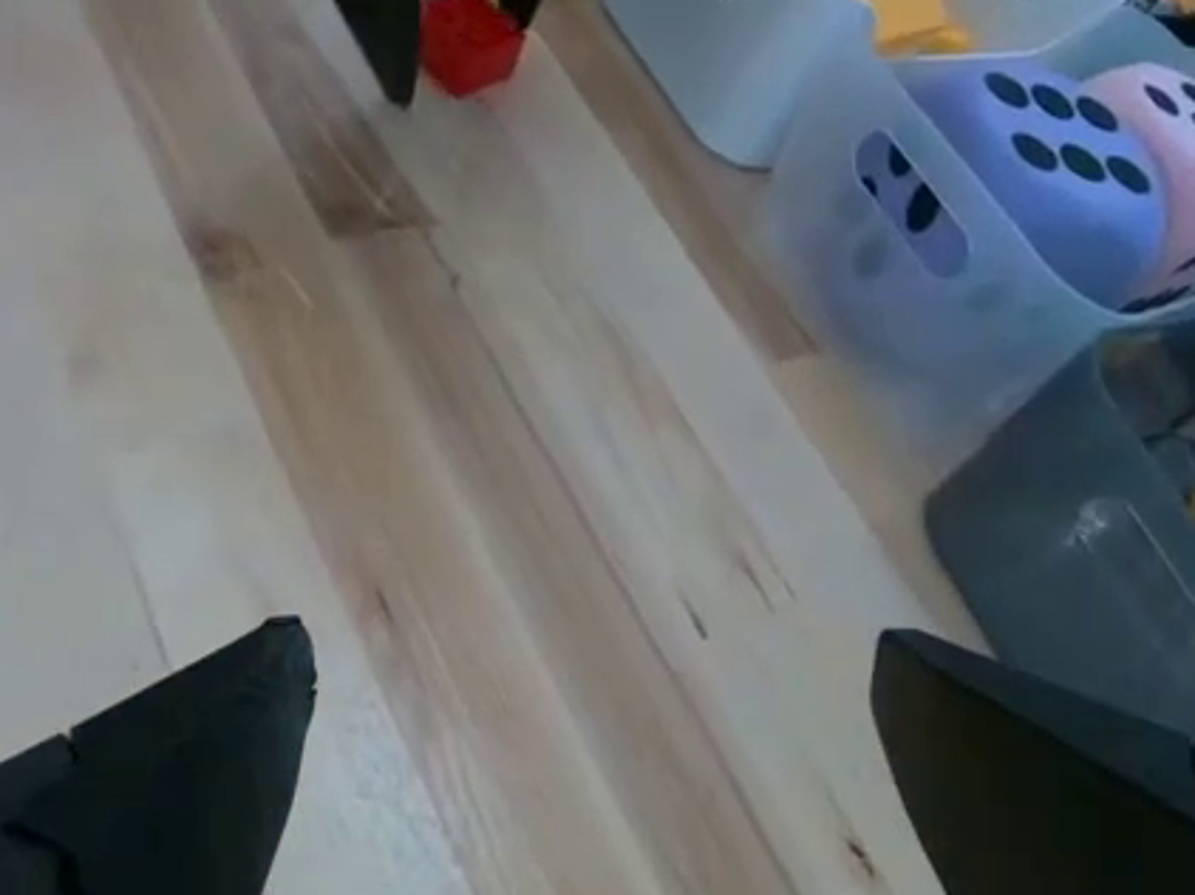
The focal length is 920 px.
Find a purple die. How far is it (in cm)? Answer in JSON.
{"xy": [1066, 171], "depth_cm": 28.6}
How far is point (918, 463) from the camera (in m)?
0.331
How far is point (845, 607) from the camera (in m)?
0.287
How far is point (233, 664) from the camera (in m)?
0.092
